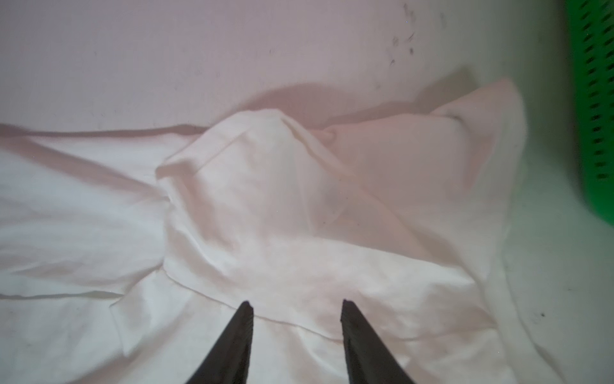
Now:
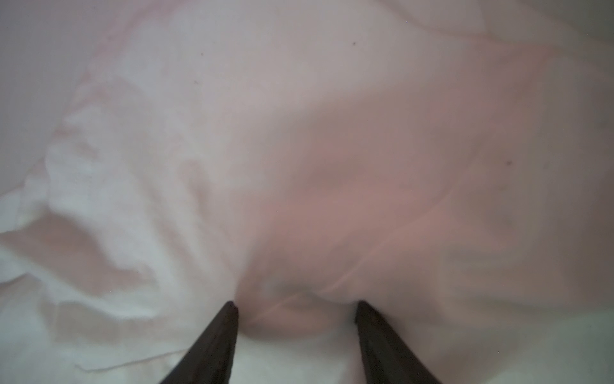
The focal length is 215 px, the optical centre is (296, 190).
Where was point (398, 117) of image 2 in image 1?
[329, 38]
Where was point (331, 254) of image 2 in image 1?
[289, 112]
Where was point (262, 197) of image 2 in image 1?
[250, 79]
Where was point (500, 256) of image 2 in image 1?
[374, 110]
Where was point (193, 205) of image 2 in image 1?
[207, 81]
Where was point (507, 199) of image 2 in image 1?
[378, 82]
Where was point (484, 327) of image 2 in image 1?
[365, 147]
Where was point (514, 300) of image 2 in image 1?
[380, 132]
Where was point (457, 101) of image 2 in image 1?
[357, 32]
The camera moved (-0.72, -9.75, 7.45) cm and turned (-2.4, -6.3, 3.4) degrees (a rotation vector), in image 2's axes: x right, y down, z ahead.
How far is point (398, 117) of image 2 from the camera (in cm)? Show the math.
Match in image 1: (329, 38)
Lens distortion: small, but non-square pixels can throw off triangulation
Depth ≈ 9.7 cm
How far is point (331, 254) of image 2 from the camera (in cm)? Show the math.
Match in image 1: (289, 112)
Lens distortion: small
Without the rotation = (289, 112) rotated by (2.4, 6.3, -3.4) degrees = (308, 101)
Disparity in y = 101 - 254 = -153 px
Pixels from centre = 101 - 190 = -89 px
Depth = (focal length × move down - pixels from centre × move ahead) / disparity = (215 × (-9.75) - (-89) × 7.45) / (-153) = (-2096.25 - (-663.05)) / (-153) = -1433.2 / (-153) = 9.4 cm
